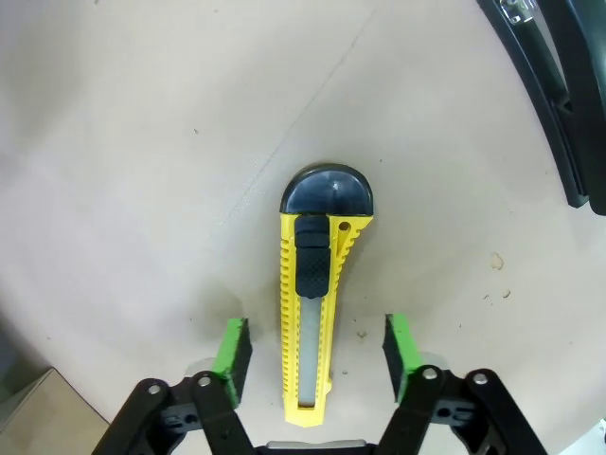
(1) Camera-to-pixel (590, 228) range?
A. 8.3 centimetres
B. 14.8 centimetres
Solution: B
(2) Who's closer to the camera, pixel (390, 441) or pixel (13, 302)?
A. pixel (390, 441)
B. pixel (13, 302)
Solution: A
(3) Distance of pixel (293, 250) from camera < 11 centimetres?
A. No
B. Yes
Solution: A
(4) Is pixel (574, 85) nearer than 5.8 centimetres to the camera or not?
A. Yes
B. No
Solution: B
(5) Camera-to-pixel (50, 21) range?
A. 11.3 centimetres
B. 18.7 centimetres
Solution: A
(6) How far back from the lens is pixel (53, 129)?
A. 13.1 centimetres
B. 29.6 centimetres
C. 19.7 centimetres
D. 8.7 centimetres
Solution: A
